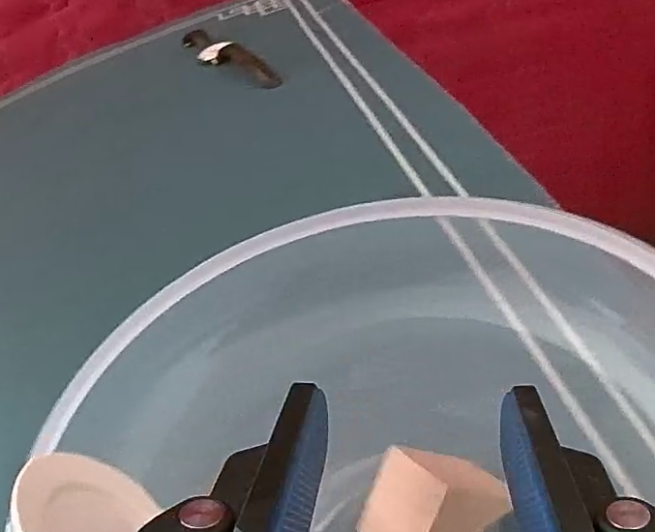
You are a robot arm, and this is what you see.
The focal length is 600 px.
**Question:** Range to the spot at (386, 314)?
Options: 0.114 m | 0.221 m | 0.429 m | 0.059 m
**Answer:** 0.221 m

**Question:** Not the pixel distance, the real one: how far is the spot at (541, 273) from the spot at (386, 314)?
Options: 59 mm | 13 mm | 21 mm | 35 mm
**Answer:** 59 mm

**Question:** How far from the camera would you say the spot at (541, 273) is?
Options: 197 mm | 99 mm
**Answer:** 197 mm

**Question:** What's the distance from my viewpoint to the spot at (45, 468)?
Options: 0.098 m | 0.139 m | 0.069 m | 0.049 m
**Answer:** 0.139 m

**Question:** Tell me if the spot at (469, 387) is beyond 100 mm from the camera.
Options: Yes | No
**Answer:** Yes

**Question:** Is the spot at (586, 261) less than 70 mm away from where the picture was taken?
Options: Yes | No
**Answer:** No

